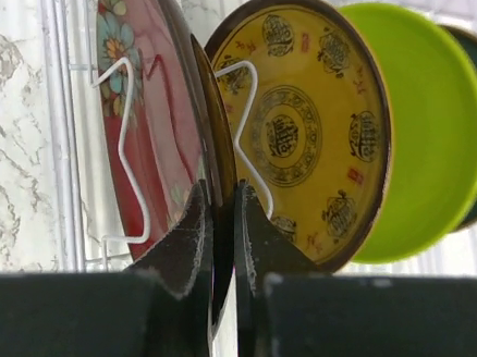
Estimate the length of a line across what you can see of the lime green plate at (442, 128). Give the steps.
Physical size ≈ 12.1 cm
Edges: (413, 12), (424, 249)
Size in the image = √((424 − 413)² + (249 − 12)²) = 237 px
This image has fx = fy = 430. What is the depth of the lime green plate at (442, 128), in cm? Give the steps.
Depth = focal length × physical size / size in the image = 430 × 12.1 / 237 = 22.0 cm
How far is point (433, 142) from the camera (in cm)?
21.4
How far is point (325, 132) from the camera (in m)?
0.21
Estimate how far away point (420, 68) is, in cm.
21.9
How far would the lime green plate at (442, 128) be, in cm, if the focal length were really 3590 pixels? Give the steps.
Depth = focal length × physical size / size in the image = 3590 × 12.1 / 237 = 183.3 cm
